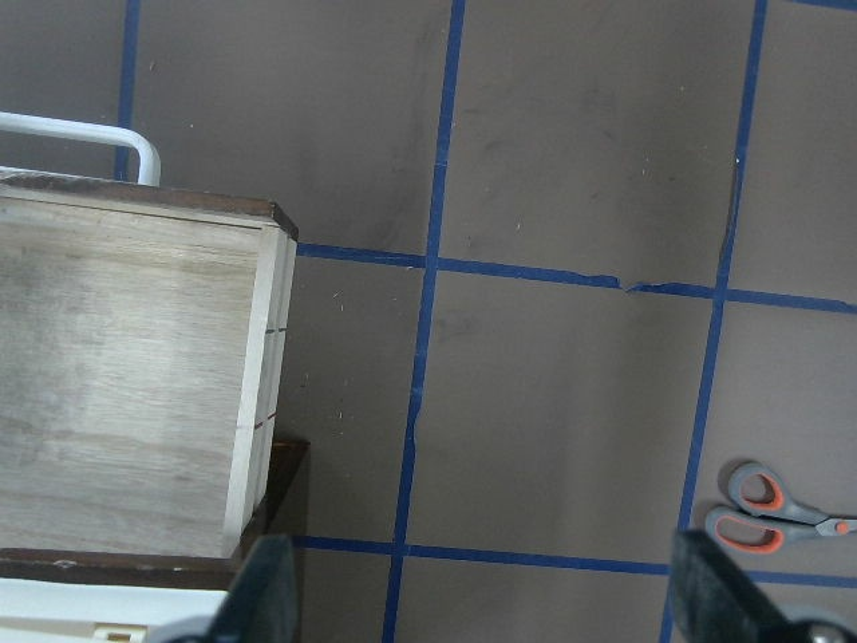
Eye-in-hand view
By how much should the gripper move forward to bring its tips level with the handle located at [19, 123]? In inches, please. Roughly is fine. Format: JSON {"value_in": 7}
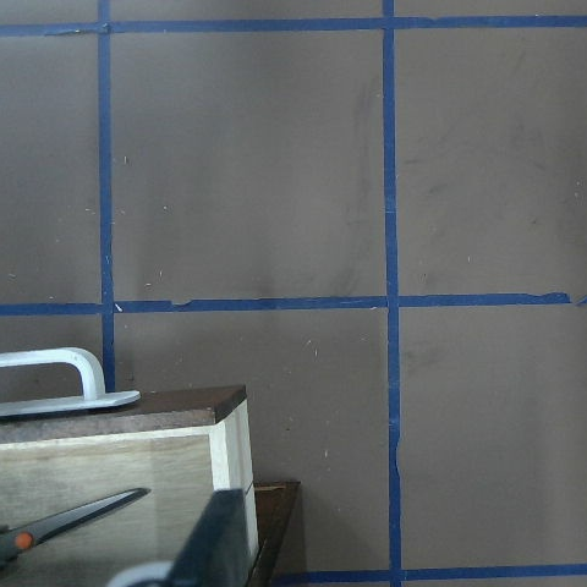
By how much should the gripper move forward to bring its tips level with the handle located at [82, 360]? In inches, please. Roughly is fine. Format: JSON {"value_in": 8}
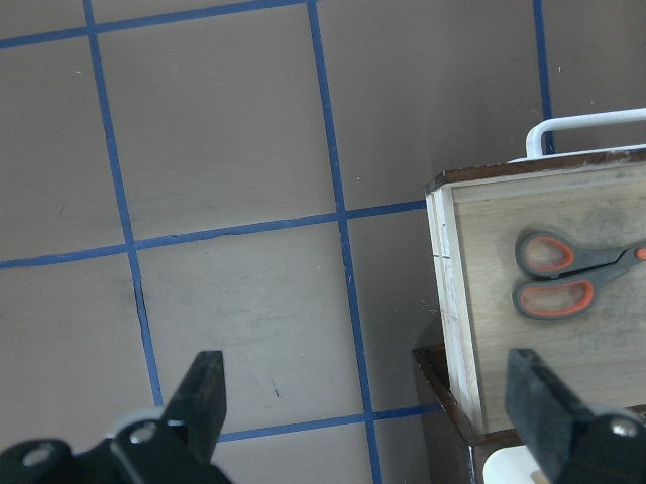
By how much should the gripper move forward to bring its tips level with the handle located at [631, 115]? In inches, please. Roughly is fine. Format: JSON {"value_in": 10}
